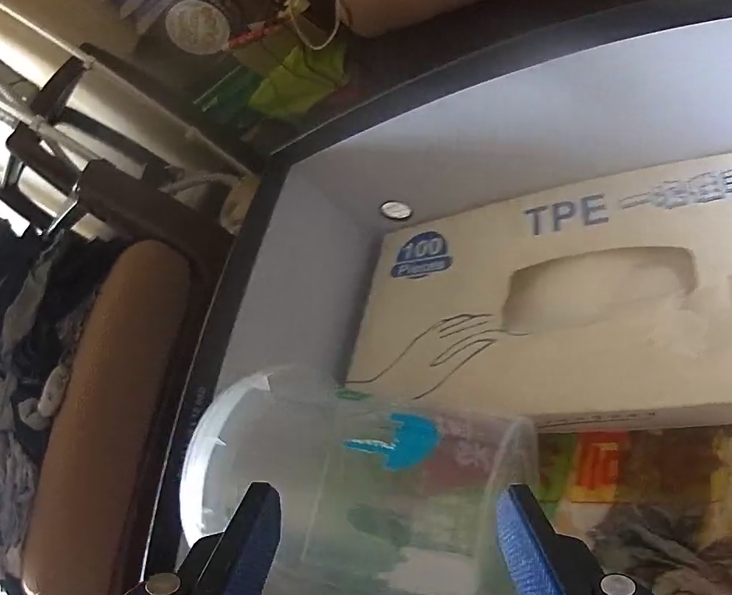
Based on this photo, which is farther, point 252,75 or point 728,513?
point 252,75

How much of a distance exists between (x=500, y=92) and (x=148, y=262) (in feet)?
2.358

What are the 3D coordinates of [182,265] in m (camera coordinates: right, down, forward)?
(-0.323, -0.063, 0.801)

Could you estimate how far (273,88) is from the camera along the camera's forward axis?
1.152 metres

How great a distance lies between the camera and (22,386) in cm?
71.2

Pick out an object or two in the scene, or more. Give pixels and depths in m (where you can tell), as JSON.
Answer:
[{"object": "food packet", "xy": [706, 508], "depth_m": 0.137}, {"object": "clear plastic cup", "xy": [367, 471]}, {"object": "black box", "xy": [235, 284], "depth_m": 0.238}, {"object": "white glove box", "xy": [591, 284], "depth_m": 0.207}]

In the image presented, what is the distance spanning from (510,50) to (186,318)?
0.723 m

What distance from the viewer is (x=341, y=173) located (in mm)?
272

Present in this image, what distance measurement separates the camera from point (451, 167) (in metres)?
0.251

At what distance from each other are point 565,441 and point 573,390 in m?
0.027

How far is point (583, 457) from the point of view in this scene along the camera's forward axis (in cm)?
18.2

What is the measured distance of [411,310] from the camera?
261 mm

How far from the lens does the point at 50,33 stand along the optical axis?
80.3 centimetres

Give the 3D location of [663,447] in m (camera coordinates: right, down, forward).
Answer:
(0.121, 0.058, 0.161)

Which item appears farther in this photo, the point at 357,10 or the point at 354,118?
the point at 357,10

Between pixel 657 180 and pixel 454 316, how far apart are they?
0.420 feet

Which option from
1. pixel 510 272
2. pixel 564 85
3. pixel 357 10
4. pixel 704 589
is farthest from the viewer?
pixel 357 10

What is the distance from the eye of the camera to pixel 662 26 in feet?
0.469
